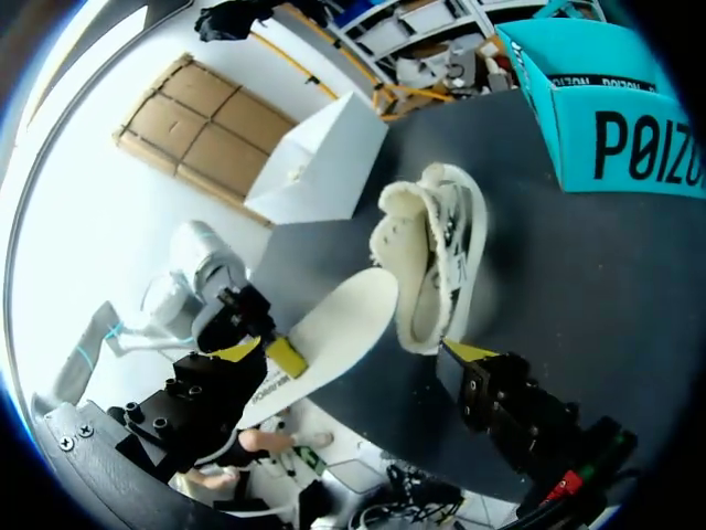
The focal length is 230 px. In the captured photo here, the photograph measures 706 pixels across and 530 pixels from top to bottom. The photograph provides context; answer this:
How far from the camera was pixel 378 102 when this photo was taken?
1.873 m

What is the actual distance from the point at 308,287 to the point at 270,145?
1333 mm

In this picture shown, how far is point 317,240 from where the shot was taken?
545mm

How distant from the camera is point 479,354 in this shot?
73mm

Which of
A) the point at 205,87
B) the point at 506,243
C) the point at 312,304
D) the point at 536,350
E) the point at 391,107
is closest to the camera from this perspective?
the point at 536,350

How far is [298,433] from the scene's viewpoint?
1244 millimetres

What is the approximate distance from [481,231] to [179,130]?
5.353ft

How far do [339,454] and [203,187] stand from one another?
5.741 feet

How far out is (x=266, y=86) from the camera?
4.586ft

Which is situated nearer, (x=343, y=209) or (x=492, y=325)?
(x=492, y=325)

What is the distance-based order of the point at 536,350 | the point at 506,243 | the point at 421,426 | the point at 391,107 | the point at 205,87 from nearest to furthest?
the point at 536,350 < the point at 421,426 < the point at 506,243 < the point at 205,87 < the point at 391,107

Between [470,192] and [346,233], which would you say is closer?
[470,192]

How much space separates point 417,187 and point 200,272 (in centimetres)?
30.4

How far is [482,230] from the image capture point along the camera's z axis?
0.851 feet

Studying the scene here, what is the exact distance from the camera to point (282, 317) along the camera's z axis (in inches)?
20.33

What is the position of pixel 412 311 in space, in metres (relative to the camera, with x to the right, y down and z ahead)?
(0.069, 0.058, 0.262)

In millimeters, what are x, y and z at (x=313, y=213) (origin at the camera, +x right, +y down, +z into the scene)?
(-92, -114, 538)

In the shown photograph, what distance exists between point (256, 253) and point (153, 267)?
0.734 m

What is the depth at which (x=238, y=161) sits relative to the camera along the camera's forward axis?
1271 millimetres

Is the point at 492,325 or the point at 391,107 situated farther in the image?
the point at 391,107

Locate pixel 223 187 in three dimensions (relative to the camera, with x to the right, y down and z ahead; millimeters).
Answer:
(-795, -460, 1231)

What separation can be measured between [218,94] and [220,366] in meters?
1.799

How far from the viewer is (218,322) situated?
24.0cm
